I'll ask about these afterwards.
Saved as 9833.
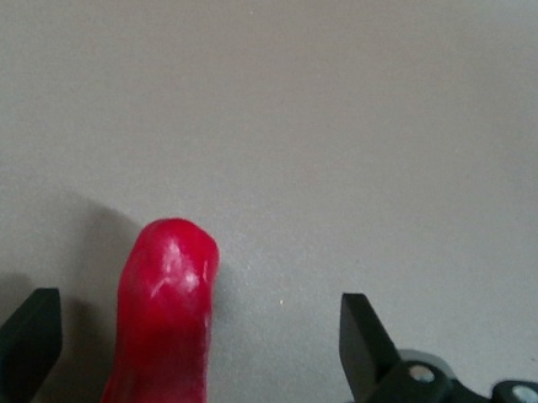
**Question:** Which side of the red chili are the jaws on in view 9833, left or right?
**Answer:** right

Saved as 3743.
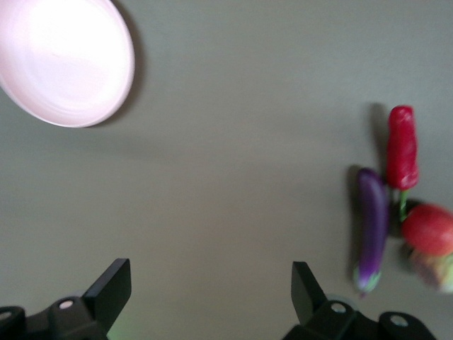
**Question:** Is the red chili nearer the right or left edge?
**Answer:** right

